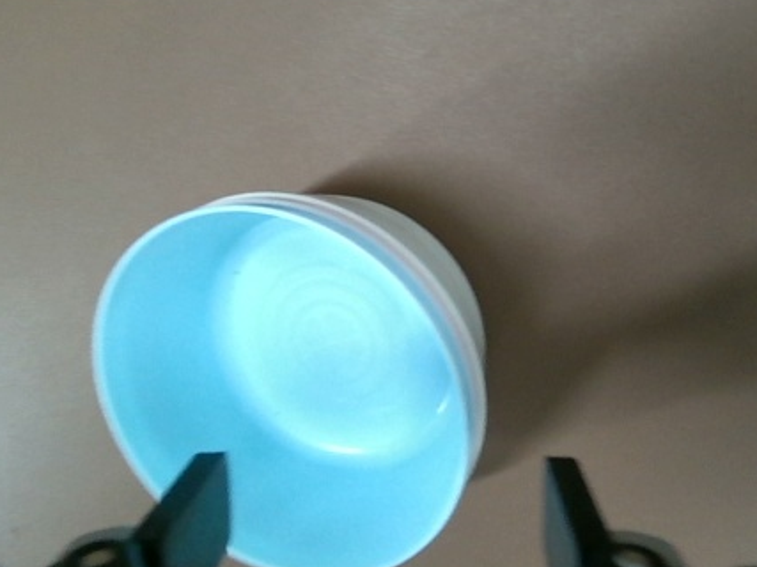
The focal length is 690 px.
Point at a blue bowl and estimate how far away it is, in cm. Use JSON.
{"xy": [296, 333], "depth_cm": 24.2}
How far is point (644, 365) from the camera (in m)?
0.22
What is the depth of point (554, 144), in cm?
21.4
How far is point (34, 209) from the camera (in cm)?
28.8
